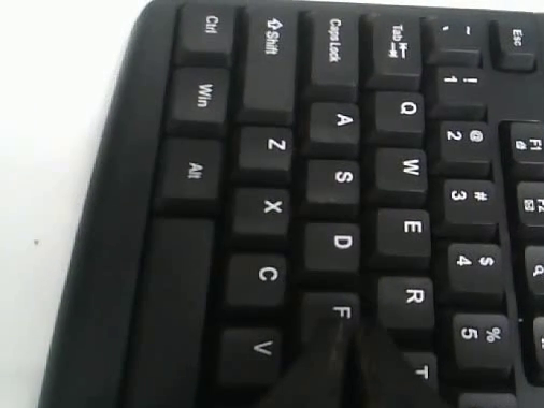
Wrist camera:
Q: Aligning with the key located at x=266, y=104. Lateral correction? Vertical correction? (in cm)
A: Move 2.3 centimetres to the left and 5.6 centimetres up to align with the key located at x=266, y=104.
Q: Aligning with the keyboard located at x=309, y=161. Lateral correction? Vertical correction? (in cm)
A: Move 1.0 centimetres to the left and 4.2 centimetres up to align with the keyboard located at x=309, y=161.
Q: Measured only along the gripper's pointing direction, how far away from the fingertips is the keyboard located at x=309, y=161? (in cm)
A: The keyboard located at x=309, y=161: 4.3 centimetres.
Q: Would the hand remain short of the key located at x=266, y=104 following a 12 centimetres forward move along its axis? Reply YES or NO.
A: NO
